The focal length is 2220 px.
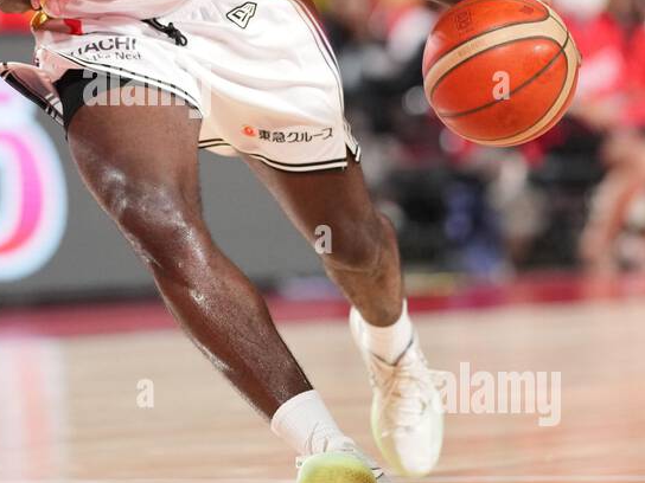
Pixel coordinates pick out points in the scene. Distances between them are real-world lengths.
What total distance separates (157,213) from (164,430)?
8.14ft

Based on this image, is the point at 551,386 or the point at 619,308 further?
the point at 619,308

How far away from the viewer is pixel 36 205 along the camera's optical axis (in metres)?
11.5

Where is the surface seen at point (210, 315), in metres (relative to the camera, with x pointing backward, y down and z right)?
(-4.91, 0.16, -0.25)

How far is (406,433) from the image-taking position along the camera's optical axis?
6.03m

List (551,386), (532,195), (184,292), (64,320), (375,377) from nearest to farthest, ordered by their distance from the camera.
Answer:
(184,292) → (375,377) → (551,386) → (64,320) → (532,195)

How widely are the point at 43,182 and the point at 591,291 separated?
11.0 ft

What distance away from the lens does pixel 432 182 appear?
13.8 metres

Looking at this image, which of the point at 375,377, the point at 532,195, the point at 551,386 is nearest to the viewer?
the point at 375,377

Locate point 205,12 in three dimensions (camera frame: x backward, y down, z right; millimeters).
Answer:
(-5556, -576, -292)

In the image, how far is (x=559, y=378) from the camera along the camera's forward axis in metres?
8.61

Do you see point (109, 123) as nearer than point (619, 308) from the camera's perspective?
Yes

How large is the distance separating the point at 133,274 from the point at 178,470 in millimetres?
5757

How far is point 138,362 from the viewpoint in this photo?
9.62 m

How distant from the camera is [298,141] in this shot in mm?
5644

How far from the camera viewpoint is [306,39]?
5661 millimetres

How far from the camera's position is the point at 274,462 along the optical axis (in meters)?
6.56

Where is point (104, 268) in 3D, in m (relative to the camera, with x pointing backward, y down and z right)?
(-11.94, 0.15, -1.17)

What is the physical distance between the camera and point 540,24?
5.37 meters

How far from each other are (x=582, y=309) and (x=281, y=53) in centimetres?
644

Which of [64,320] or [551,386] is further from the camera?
[64,320]

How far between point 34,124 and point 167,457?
508 centimetres

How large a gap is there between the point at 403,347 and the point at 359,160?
1.81 ft
